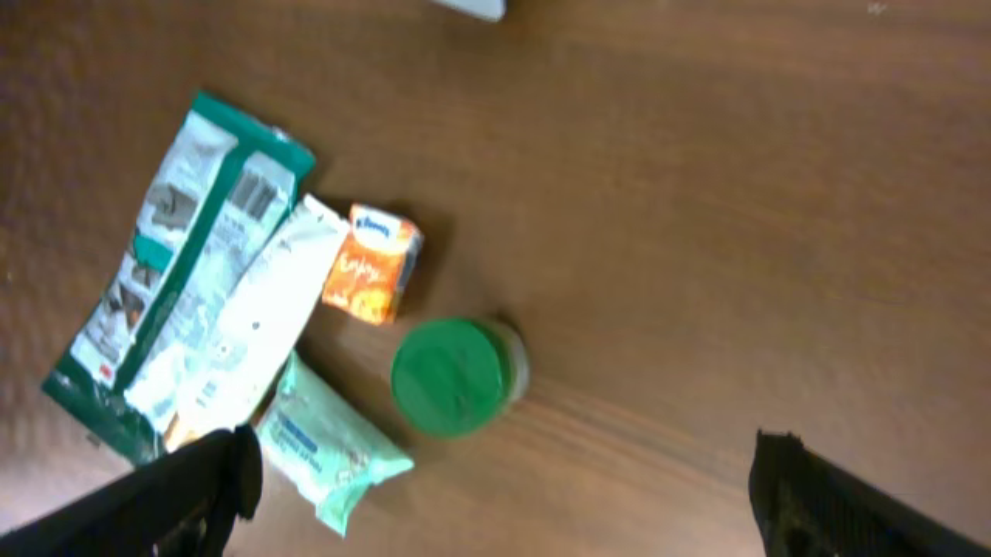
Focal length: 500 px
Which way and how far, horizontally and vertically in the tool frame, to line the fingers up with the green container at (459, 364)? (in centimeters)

left by 1.8 centimeters; down by 8.7 centimeters

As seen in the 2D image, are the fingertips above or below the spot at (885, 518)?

above

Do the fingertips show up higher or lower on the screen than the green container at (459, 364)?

lower

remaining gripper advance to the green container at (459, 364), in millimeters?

roughly 159 millimeters

